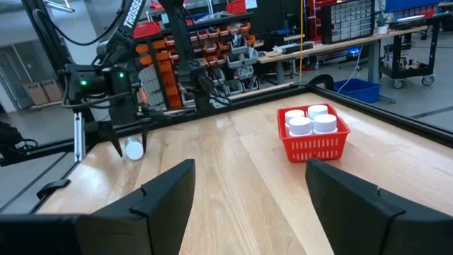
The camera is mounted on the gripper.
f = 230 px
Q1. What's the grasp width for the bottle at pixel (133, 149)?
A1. roughly 4.4 centimetres

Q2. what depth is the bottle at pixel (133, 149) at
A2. Looks like 55.5 centimetres.

